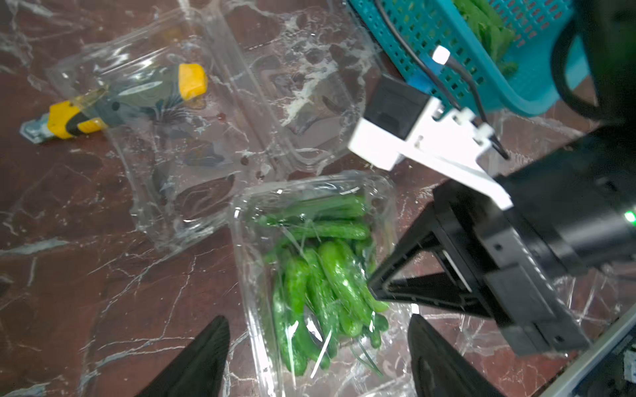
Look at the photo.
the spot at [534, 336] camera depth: 103 mm
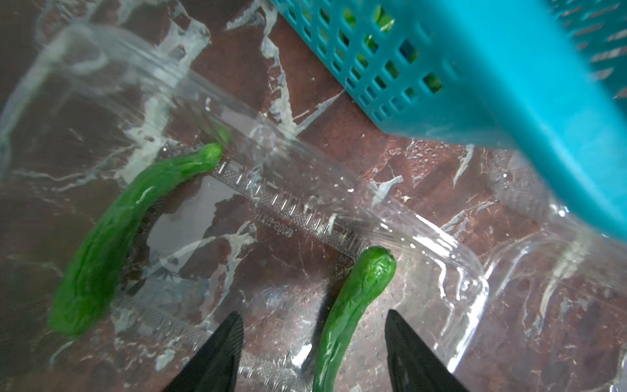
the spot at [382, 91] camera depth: 92 mm
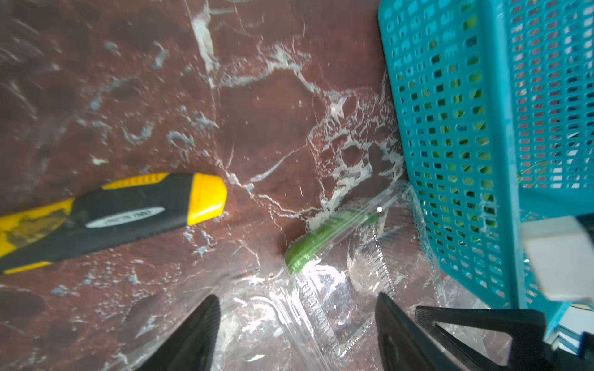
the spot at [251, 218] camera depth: 174 mm
